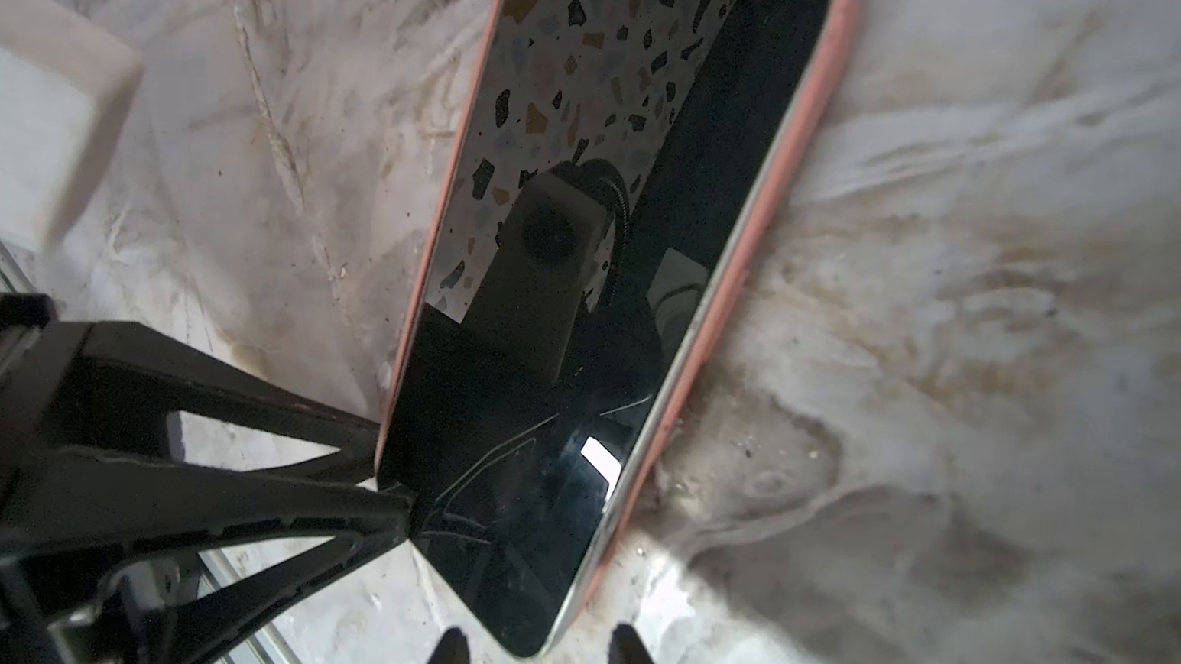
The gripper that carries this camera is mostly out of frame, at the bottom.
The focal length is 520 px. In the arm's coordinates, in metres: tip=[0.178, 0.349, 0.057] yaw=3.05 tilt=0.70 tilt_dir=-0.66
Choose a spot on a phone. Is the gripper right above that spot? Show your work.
Phone: pixel (669, 37)
Spot straight below the gripper: (604, 586)
Error right in the picture ≈ 0.013 m
Error up in the picture ≈ 0.106 m
Picture right, in the arm's axes = (cos(yaw), sin(yaw)) = (cos(3.05), sin(3.05)) = (-0.996, 0.091)
Picture up, in the arm's axes = (-sin(yaw), cos(yaw)) = (-0.091, -0.996)
Move = error right × picture right + error up × picture up = 0.013 × (-0.996, 0.091) + 0.106 × (-0.091, -0.996) = (-0.023, -0.104) m
Goal = tip + move = (0.178, 0.349) + (-0.023, -0.104) = (0.155, 0.245) m
Length of the move = √((-0.023)² + (-0.104)²) = 0.107 m
Lined up (within 0.02 m)? 0.107 ≥ 0.02, so no
